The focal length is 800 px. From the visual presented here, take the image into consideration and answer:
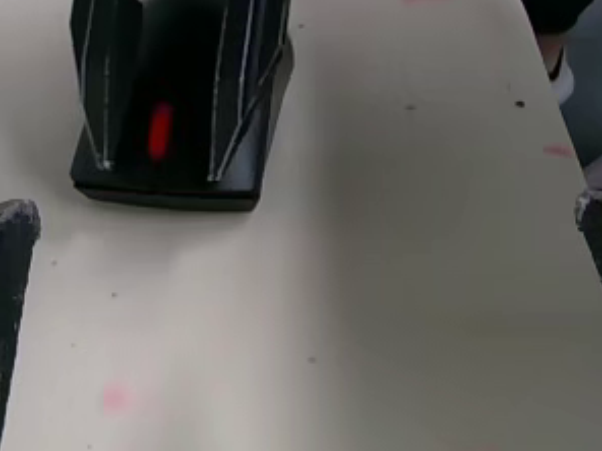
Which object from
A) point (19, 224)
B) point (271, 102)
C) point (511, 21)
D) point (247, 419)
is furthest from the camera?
point (511, 21)

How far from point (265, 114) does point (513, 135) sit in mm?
81

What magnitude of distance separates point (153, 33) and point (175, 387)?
120 millimetres

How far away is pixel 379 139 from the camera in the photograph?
262mm

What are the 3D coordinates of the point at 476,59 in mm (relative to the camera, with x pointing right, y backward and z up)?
(64, -293, 60)

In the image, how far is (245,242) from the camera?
233mm

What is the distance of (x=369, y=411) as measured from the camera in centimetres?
19.7

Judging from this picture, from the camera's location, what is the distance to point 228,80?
0.216m

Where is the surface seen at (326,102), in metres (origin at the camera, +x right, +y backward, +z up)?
(0.009, -0.276, 0.042)

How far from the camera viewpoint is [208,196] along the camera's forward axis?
23.2 centimetres

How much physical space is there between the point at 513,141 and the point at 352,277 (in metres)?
0.077

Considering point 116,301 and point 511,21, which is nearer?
point 116,301

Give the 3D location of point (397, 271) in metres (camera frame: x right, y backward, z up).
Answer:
(0.026, -0.225, -0.012)

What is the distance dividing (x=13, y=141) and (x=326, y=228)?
0.114 metres

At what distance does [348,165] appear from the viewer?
253 mm

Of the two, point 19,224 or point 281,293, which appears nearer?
point 19,224

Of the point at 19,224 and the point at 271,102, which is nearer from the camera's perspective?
the point at 19,224

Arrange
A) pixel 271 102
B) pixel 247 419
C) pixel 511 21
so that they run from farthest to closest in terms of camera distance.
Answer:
pixel 511 21 → pixel 271 102 → pixel 247 419

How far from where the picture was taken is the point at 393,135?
0.264m

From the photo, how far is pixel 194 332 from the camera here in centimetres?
21.3

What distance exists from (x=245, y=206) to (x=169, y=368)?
2.13 inches

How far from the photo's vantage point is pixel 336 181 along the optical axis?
248mm

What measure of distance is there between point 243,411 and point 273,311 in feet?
0.097
